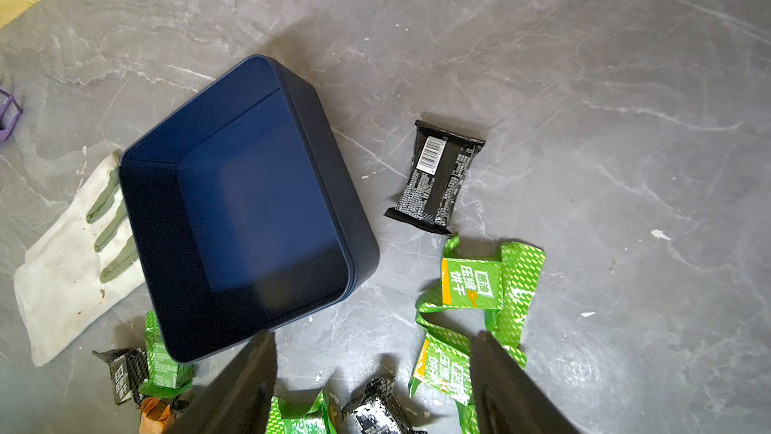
fingers to the dark blue storage box located at <237, 208> how far
No need to be exact. Roughly 24 cm.
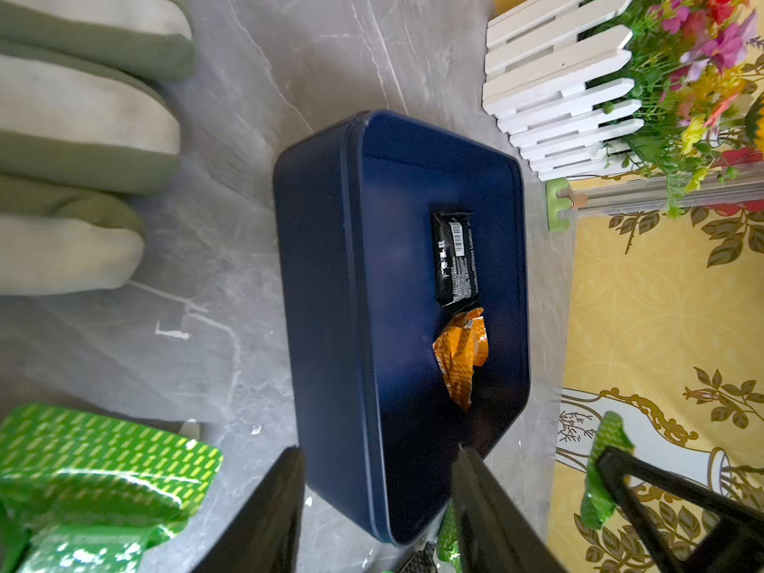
fingers to the orange packet located at <460, 352> how far
No need to be exact. Roughly 17 cm.
